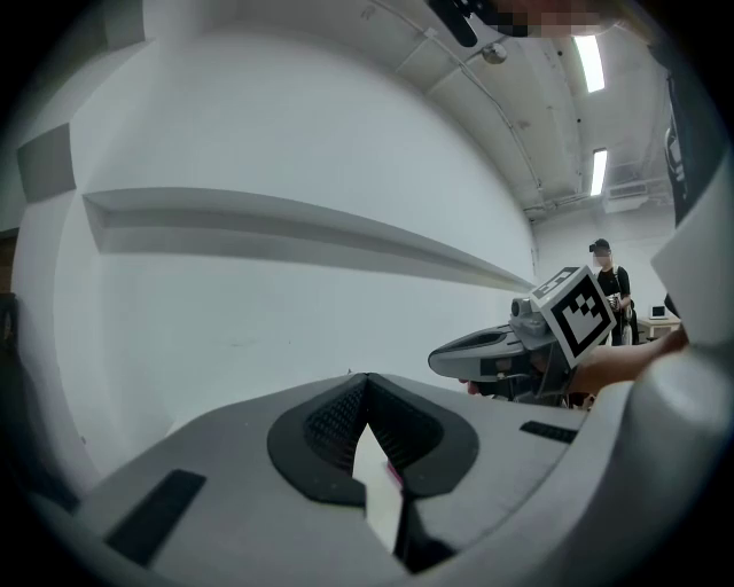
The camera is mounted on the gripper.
<question>How far is the spot at column 500, row 286 from me, looking through this camera? No need to be exact.</question>
<answer>The camera sees the spot at column 500, row 286 at a depth of 1.60 metres.</answer>
<question>Does the gap between the lens and the spot at column 454, row 245 exceed 2 metres?</question>
<answer>No.</answer>
<question>does the spot at column 338, row 234 sit closer to the lens than the spot at column 415, row 360 does</question>
<answer>Yes.</answer>
<question>Can you tell how far the spot at column 468, row 149 is from the camera? No need to be exact.</question>
<answer>The spot at column 468, row 149 lies at roughly 1.21 metres from the camera.</answer>
<question>For this image, determine the depth of the spot at column 376, row 236. No need to be exact.</question>
<answer>The z-distance from the camera to the spot at column 376, row 236 is 0.72 metres.</answer>
<question>From where this photo was taken, how far away is the spot at column 515, row 229? No need to be exact.</question>
<answer>The estimated depth of the spot at column 515, row 229 from the camera is 1.74 metres.</answer>
